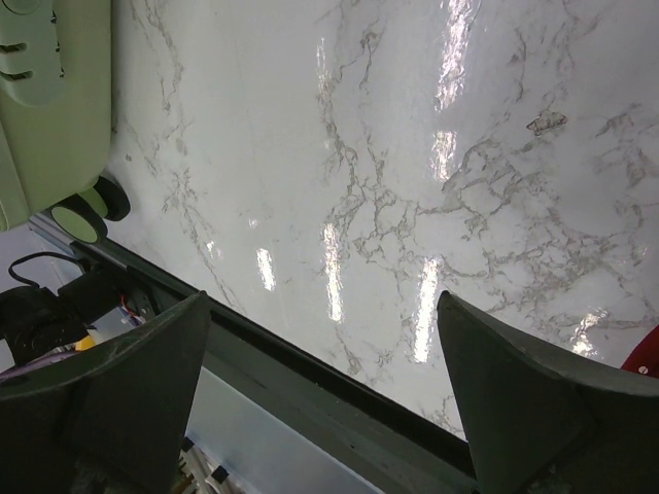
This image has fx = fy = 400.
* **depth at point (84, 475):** 2.9 in.
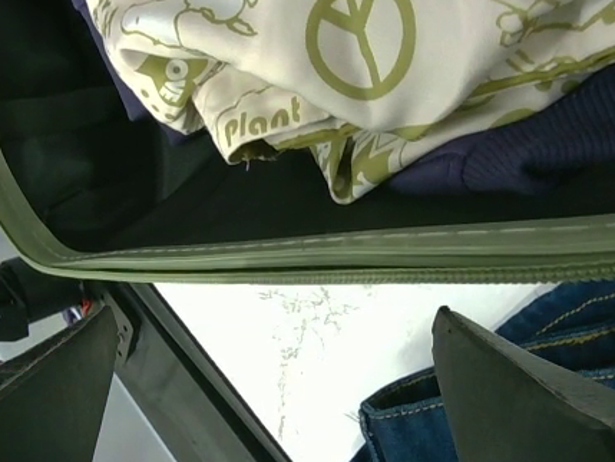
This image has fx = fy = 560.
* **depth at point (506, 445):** 4.0 in.
